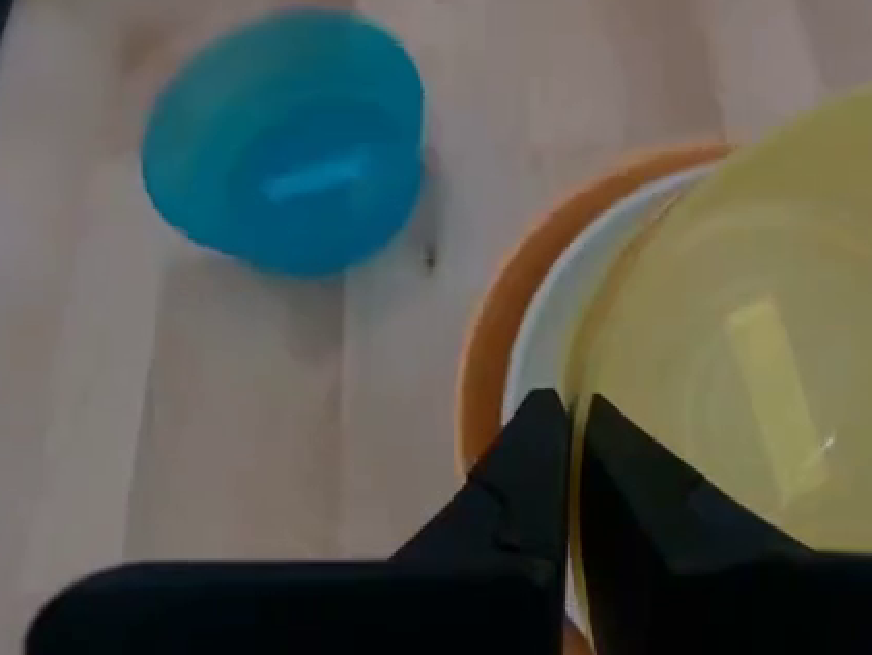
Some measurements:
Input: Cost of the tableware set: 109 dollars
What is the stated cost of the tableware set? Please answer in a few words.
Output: 109 dollars
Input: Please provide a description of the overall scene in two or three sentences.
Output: The photograph looks down on a light wooden surface holding several pieces of colourful tableware. A translucent blue item stands apart, while a yellow one overlaps a white one and an orange one. The dark jaws of a gripper extend from the bottom edge and meet the rim of the yellow item.
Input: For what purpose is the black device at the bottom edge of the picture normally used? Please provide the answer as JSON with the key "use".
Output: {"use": "grasping and holding objects"}
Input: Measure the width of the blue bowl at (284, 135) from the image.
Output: 12.1 centimetres
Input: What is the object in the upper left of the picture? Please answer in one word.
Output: Bowl
